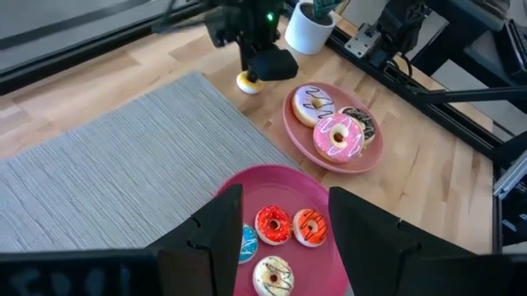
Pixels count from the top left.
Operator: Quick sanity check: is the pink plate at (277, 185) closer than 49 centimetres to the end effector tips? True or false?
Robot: True.
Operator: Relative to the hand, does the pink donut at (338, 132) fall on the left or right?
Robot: Right.
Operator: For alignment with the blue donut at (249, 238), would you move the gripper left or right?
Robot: Left.
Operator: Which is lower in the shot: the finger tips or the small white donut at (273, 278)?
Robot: The small white donut at (273, 278).
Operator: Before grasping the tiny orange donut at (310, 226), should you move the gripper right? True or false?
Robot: True.
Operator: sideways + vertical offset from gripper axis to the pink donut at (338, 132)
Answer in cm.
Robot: Right 11.0 centimetres; down 6.9 centimetres.
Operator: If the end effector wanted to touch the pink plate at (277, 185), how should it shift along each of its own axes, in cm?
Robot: Right 0.5 centimetres; down 12.8 centimetres; forward 25.7 centimetres.
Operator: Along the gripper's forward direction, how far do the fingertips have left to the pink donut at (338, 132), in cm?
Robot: 33.5 centimetres.
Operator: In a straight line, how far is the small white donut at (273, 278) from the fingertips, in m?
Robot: 0.240 metres.
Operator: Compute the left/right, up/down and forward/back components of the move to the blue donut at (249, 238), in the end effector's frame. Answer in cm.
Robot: Left 3.0 centimetres; down 15.4 centimetres; forward 17.1 centimetres.
